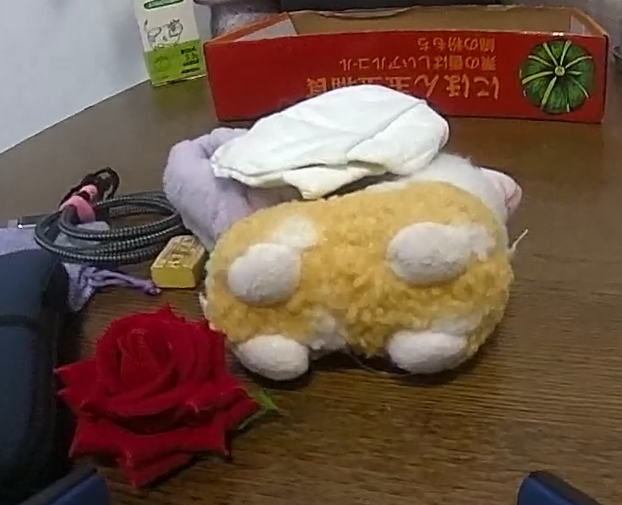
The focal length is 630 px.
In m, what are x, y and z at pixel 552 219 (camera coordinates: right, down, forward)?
(0.125, -0.020, 0.312)

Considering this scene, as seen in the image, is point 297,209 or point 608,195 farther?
point 608,195

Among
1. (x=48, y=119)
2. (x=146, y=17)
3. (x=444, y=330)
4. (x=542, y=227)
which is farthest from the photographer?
(x=48, y=119)

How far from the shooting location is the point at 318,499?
0.169 m

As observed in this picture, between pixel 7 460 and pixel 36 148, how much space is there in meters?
0.501

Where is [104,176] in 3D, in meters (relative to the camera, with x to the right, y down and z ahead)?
(-0.129, -0.050, 0.380)

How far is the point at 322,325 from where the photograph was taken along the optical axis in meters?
0.200

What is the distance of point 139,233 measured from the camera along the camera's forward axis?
1.034ft

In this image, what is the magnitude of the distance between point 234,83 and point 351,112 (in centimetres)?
27.7

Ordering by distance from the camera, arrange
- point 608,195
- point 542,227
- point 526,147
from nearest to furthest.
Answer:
point 542,227 → point 608,195 → point 526,147

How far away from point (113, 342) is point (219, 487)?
57 millimetres

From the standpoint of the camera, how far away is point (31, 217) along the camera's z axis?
0.403 m

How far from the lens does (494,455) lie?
0.175 meters

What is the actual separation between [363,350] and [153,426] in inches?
2.86

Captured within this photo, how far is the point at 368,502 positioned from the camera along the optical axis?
16.5 cm

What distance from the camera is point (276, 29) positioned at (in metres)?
0.673

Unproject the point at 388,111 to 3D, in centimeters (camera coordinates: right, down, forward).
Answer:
(3.4, -6.4, 27.7)

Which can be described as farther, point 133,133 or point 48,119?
point 48,119

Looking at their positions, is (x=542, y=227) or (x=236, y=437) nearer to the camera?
(x=236, y=437)

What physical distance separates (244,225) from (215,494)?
0.088 meters

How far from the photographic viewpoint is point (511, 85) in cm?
46.4

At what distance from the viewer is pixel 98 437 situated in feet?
0.586

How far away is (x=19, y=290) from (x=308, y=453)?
0.135 meters
